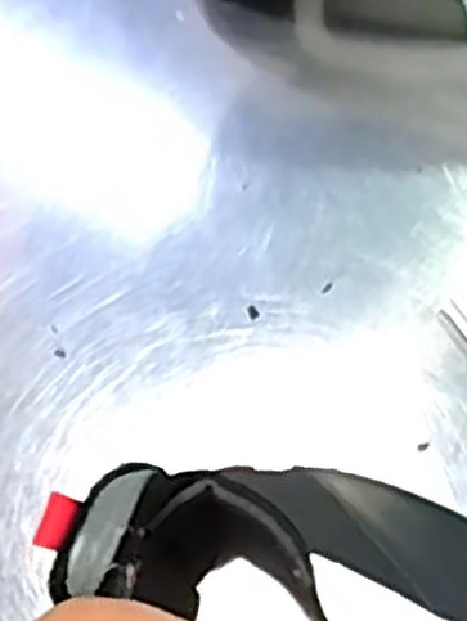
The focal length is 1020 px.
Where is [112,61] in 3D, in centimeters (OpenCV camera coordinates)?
(-5.1, -10.7, 44.2)

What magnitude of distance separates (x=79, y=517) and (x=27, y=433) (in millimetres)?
114

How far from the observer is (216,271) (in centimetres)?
40.4

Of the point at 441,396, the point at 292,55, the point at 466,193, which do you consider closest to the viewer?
the point at 441,396

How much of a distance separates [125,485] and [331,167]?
186mm

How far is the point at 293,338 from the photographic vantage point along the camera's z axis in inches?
15.40

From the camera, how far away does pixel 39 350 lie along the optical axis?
15.68 inches

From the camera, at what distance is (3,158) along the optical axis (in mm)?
430

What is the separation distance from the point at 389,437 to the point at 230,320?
0.076 m

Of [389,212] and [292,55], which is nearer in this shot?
[389,212]

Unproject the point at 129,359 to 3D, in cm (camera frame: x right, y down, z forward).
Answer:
(-4.0, 1.9, 39.4)

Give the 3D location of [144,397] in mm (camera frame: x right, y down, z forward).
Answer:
(-34, 33, 388)

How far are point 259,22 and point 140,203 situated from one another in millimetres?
109

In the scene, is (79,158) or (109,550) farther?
(79,158)

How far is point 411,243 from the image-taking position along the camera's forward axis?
15.75 inches

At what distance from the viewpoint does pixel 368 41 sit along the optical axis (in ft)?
1.517

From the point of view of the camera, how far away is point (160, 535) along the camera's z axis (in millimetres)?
313

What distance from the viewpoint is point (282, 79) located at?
0.451 meters

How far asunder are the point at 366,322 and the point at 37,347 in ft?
0.418

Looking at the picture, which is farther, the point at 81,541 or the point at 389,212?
the point at 389,212

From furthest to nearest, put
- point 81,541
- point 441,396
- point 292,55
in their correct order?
point 292,55 → point 441,396 → point 81,541

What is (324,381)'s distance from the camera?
1.253 ft

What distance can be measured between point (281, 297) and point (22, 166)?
123 mm
